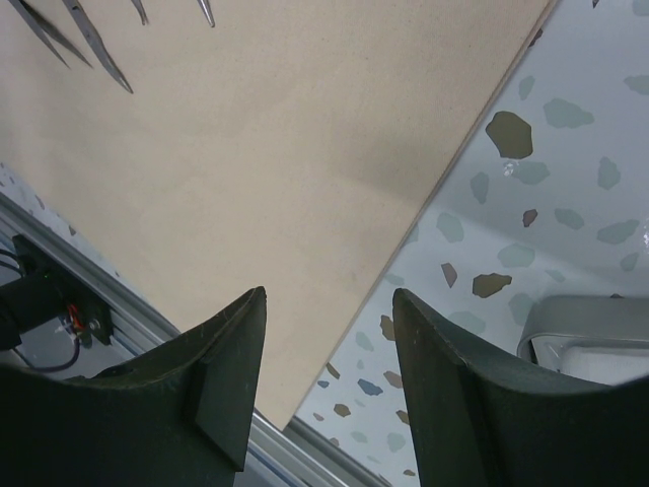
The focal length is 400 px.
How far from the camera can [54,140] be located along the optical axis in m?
0.37

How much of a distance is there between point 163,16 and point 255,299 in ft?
0.65

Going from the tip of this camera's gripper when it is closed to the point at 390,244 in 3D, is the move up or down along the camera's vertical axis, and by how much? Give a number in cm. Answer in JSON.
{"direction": "up", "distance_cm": 2.1}

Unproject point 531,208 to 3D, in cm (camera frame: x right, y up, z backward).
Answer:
(8.4, 1.7, -16.7)

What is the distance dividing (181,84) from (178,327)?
0.23 m

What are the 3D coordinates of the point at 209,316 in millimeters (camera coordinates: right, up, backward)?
(-106, -57, -343)

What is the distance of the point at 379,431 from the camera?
0.930 feet

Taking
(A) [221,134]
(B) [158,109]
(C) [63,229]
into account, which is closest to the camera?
(A) [221,134]

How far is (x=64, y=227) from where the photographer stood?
447 millimetres

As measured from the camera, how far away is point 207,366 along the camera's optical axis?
79 millimetres

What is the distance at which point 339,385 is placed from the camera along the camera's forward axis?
287 mm

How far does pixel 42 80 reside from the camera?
339mm

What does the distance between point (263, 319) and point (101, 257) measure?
35.8 centimetres

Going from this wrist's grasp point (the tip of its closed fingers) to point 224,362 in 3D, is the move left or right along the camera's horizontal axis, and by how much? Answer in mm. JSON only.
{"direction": "left", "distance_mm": 23}

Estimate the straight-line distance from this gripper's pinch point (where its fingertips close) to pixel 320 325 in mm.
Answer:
123

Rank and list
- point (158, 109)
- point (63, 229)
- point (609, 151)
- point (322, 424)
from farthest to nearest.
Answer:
point (63, 229) > point (322, 424) > point (158, 109) > point (609, 151)

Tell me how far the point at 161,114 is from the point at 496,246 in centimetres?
22.9

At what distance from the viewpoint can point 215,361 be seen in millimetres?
85

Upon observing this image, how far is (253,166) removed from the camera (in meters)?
0.24

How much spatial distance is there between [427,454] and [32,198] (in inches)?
21.16

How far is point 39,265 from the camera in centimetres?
51.2

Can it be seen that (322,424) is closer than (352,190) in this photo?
No

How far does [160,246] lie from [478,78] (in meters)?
0.28

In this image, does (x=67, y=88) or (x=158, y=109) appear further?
(x=67, y=88)

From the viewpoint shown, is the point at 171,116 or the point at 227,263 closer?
the point at 171,116

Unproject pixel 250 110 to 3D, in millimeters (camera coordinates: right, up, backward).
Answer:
(-46, 79, -225)

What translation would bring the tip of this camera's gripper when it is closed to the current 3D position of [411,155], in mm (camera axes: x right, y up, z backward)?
(38, 61, -34)
